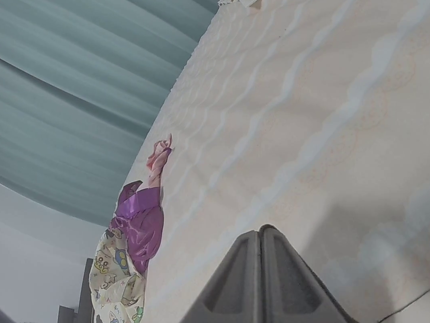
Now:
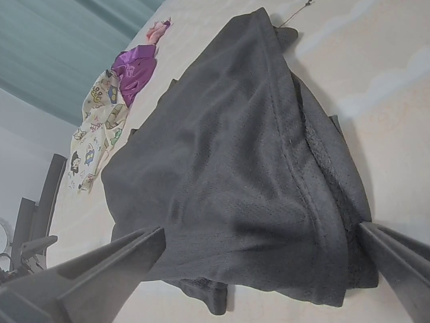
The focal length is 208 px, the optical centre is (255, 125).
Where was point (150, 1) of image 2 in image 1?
[152, 98]
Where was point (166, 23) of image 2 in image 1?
[167, 146]
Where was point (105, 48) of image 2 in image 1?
[117, 147]
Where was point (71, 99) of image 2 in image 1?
[93, 200]
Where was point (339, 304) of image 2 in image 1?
out of view
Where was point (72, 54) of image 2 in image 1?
[88, 160]
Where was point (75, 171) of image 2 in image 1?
out of view
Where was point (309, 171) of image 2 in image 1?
out of view
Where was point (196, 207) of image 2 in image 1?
out of view
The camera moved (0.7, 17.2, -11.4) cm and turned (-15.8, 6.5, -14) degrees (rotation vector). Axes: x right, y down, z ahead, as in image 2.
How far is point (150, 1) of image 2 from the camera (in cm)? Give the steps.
In image 1: (152, 98)
Lens distortion: too large to triangulate
Estimated depth ≈ 135.5 cm
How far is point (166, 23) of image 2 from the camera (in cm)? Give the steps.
In image 1: (167, 146)
Lens distortion: too large to triangulate
Estimated depth ≈ 56.2 cm
